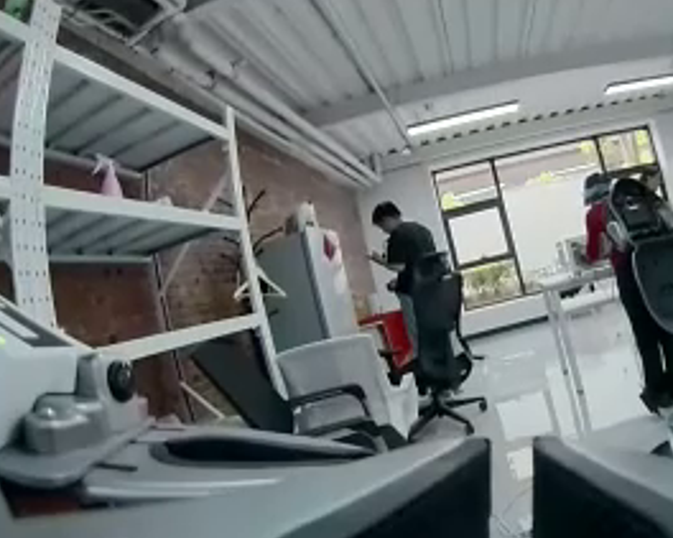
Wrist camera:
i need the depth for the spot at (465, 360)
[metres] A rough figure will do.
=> 2.3 meters
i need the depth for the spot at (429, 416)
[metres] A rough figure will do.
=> 2.5 meters
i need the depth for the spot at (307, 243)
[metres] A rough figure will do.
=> 2.6 meters
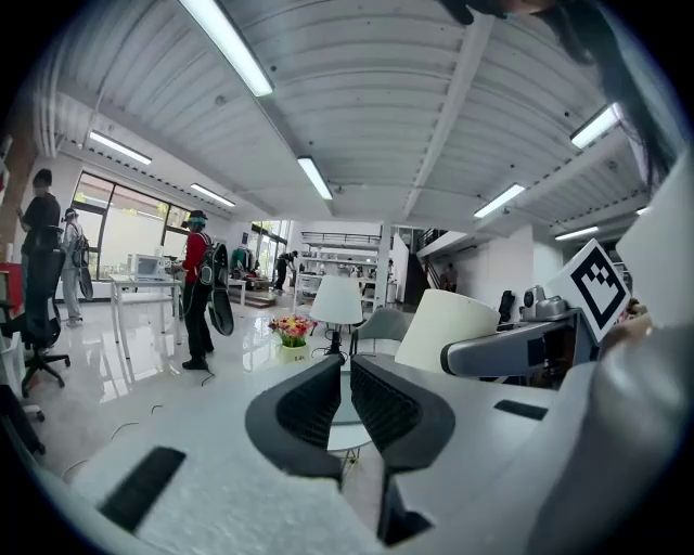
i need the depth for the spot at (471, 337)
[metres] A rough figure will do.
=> 0.1 meters
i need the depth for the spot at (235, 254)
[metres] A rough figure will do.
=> 4.7 meters
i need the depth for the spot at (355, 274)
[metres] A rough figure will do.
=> 3.9 meters
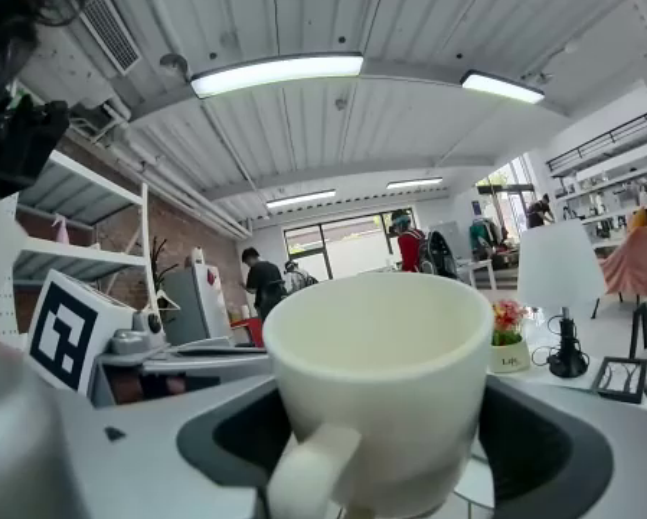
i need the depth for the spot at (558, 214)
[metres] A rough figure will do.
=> 2.1 meters
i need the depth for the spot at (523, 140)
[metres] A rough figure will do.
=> 2.6 meters
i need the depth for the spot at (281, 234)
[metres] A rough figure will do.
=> 5.0 meters
